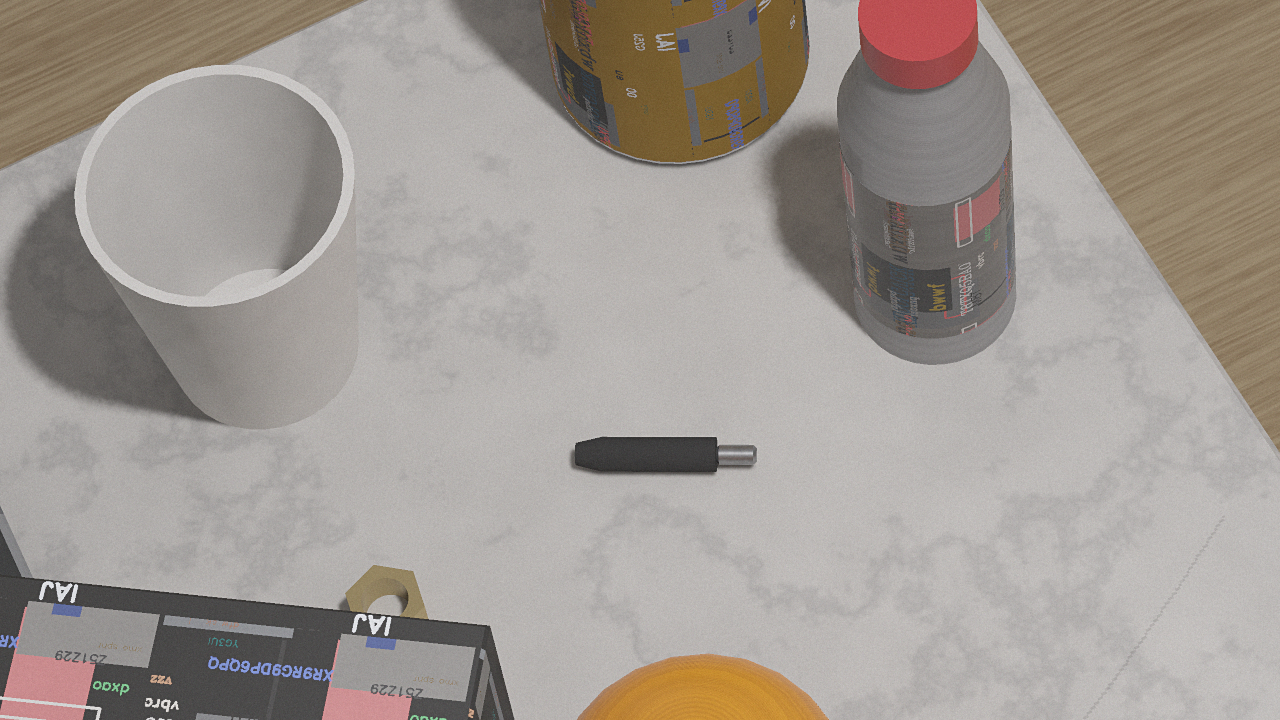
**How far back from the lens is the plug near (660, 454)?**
Approximately 1.28 m.

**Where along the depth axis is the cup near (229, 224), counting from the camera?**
It's 1.30 m away.

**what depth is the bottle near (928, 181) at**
Somewhere near 1.21 m.

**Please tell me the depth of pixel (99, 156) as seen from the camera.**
Roughly 1.25 m from the viewpoint.

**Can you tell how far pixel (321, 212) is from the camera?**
It's about 1.29 m away.

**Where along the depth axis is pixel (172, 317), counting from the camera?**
The camera is 1.23 m from pixel (172, 317).

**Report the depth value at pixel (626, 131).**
Depth: 1.32 m.

